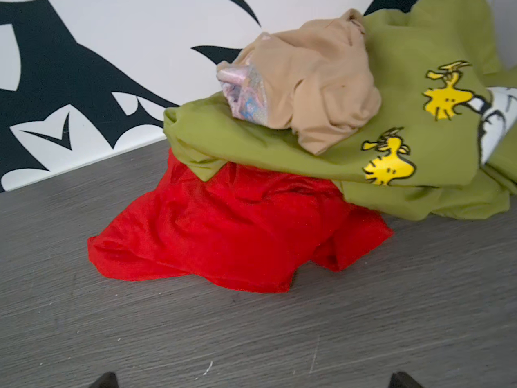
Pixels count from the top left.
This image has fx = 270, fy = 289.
Query: What distance lies between the green shirt at pixel [411, 120] and the tips of the gripper?
Result: 19.5 cm
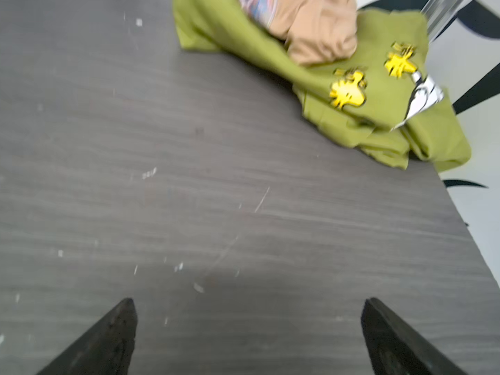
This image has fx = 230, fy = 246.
Query: What distance lies between the olive-green shirt at pixel [383, 117] and the tips of the gripper?
Result: 20.9 cm
